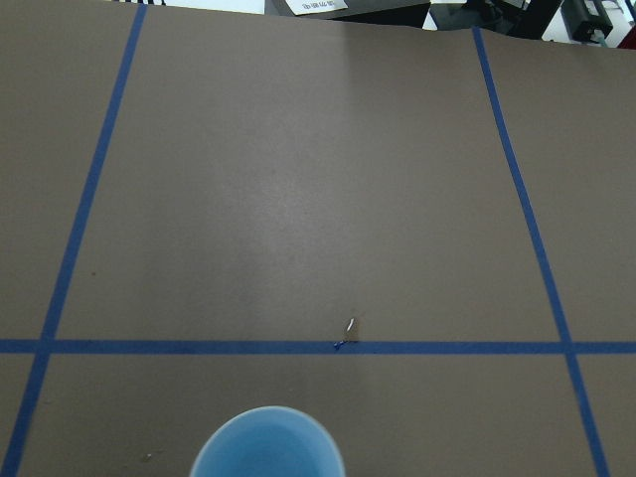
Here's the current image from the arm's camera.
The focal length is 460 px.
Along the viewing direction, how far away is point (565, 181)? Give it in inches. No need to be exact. About 18 inches.
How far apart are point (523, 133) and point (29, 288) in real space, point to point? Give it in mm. About 489 millimeters.
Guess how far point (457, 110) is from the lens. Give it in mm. About 501 millimeters.
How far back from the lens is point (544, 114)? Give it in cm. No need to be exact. About 52 centimeters.
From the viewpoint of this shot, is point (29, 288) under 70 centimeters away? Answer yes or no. Yes.
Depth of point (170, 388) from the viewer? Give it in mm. About 321 millimeters.
